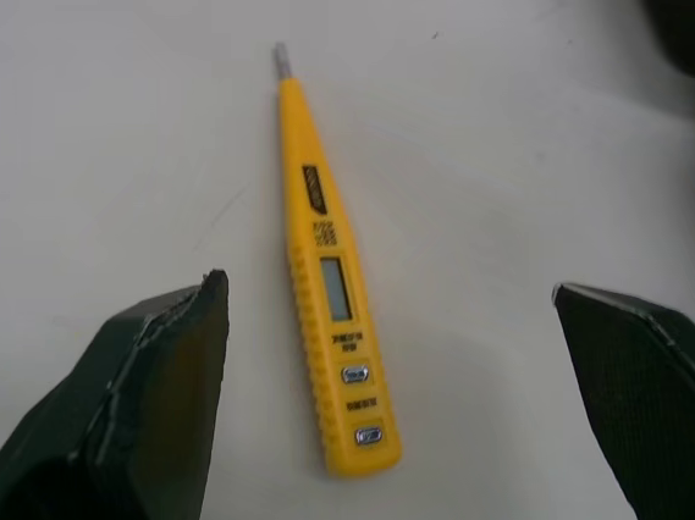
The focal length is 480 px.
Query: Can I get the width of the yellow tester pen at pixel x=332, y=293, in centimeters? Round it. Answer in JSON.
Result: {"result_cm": 2}
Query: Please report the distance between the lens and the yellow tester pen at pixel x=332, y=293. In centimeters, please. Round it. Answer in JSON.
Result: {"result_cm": 14}
